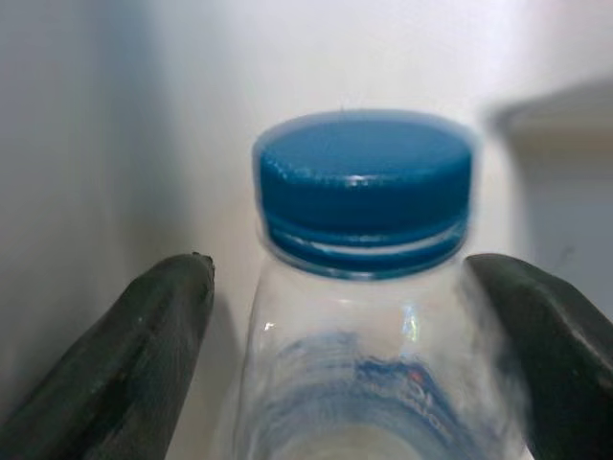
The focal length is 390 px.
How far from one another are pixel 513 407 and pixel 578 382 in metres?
0.020

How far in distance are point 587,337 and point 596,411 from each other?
0.018 m

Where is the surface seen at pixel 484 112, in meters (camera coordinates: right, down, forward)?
(0.047, -0.032, 0.106)

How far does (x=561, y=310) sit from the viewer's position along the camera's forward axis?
65mm

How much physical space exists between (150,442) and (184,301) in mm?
26

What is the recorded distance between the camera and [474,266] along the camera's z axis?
83 millimetres

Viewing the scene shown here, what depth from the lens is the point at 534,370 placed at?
7.0 cm

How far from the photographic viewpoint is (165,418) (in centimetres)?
7.2

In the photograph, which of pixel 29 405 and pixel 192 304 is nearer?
pixel 29 405

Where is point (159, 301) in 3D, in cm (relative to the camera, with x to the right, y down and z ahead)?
(-2.6, 1.2, 6.8)

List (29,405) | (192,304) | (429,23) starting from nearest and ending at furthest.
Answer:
(29,405), (192,304), (429,23)

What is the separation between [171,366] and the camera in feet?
0.240

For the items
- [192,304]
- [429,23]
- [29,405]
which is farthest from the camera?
[429,23]

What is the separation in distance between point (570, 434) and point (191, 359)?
0.225ft

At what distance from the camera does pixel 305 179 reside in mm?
63

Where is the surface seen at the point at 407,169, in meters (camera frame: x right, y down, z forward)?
(0.016, -0.010, 0.063)

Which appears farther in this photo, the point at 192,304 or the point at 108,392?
the point at 192,304

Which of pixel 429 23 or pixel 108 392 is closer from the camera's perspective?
pixel 108 392

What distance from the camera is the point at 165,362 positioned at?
0.071 m

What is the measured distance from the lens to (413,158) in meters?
0.064

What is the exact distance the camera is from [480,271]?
0.084 meters

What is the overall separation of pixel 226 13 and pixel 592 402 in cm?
11.9

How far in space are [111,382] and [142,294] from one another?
0.016 metres
